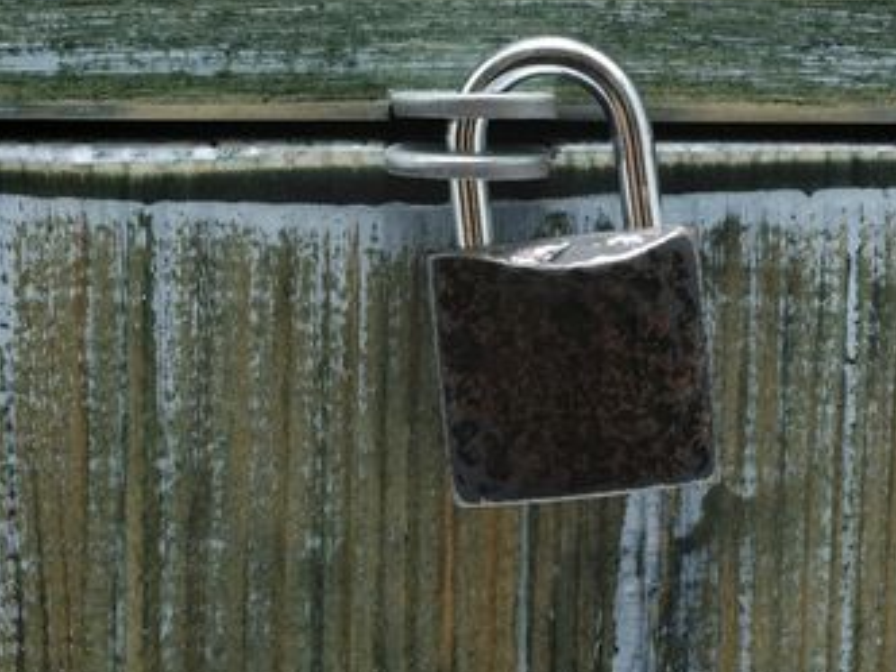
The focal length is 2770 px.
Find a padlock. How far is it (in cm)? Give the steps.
Pixel: (562, 314)
Opposite edges: (519, 44), (595, 492)
Size in pixels = √((595 − 519)² + (492 − 44)²) = 454 px
Real size ≈ 6.4 cm
Depth = focal length × real size / size in pixels = 2770 × 6.4 / 454 = 39.0 cm
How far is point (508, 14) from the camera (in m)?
0.42
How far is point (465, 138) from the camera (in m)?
0.40
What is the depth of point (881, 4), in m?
0.42
